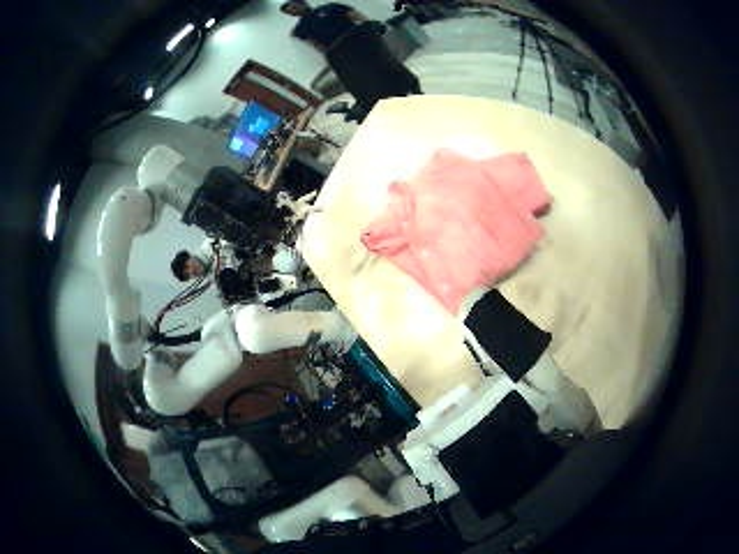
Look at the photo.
Between the spot at pixel (421, 116) and the spot at pixel (472, 206), which is at greater depth? Tell me briefly.
Probably the spot at pixel (421, 116).

Between the spot at pixel (391, 255) and the spot at pixel (493, 190), which is at greater depth? Tell me briefly.
Probably the spot at pixel (391, 255).

Between the spot at pixel (465, 158) and the spot at pixel (426, 192), which is at greater depth? Tell me briefly.
Probably the spot at pixel (426, 192).

Using depth, how far is the spot at pixel (382, 354) from the spot at pixel (493, 190)? Tell me briefly.
Looks like 41.5 cm.

What is the distance between the camera and the spot at pixel (382, 354)? Tell me briefly.
Roughly 40.5 cm from the viewpoint.

